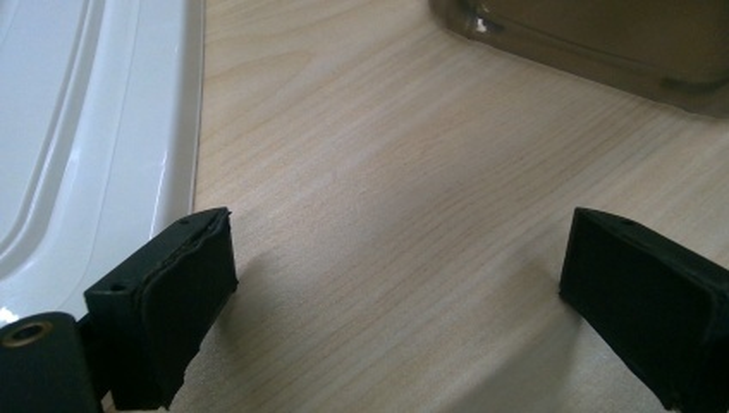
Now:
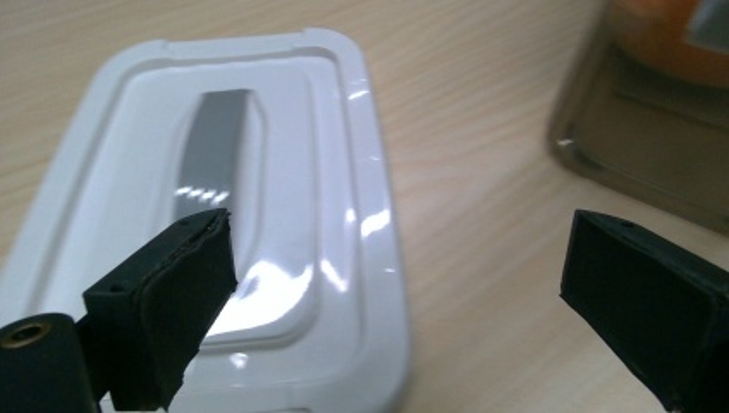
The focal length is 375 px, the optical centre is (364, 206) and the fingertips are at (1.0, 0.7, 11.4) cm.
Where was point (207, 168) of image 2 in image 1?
out of view
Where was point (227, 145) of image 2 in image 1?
out of view
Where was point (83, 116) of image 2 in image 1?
out of view
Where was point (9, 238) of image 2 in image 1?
out of view
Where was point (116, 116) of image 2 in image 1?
out of view
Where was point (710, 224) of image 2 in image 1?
[639, 89]
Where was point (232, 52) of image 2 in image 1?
out of view
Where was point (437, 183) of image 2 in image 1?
[270, 61]
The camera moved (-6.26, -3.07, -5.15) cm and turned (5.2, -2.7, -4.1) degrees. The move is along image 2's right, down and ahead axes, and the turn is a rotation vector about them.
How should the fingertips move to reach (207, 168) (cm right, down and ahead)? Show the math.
Match in image 1: out of view, so can't triangulate
Depth by eye ≈ 18.2 cm
Right of the camera = (x - centre x) * depth / focal length = (207 - 364) * 18.2 / 375 = -7.6 cm
Down from the camera = (y - centre y) * depth / focal length = (168 - 206) * 18.2 / 375 = -1.8 cm
From the fingertips = (right, down, depth) - fingertips = (-7.6, -1.8, 18.2) - (1.0, 0.7, 11.4) = (-8.6, -2.5, 6.8) cm
Would the fingertips close on that exact spot? no
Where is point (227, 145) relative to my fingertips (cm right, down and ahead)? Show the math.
Match in image 1: out of view, so can't triangulate
Depth by eye ≈ 19.1 cm
Right of the camera = (x - centre x) * depth / focal length = (227 - 364) * 19.1 / 375 = -7.0 cm
Down from the camera = (y - centre y) * depth / focal length = (145 - 206) * 19.1 / 375 = -3.1 cm
From the fingertips = (right, down, depth) - fingertips = (-7.0, -3.1, 19.1) - (1.0, 0.7, 11.4) = (-8.0, -3.8, 7.7) cm
Would the fingertips close on that exact spot? no
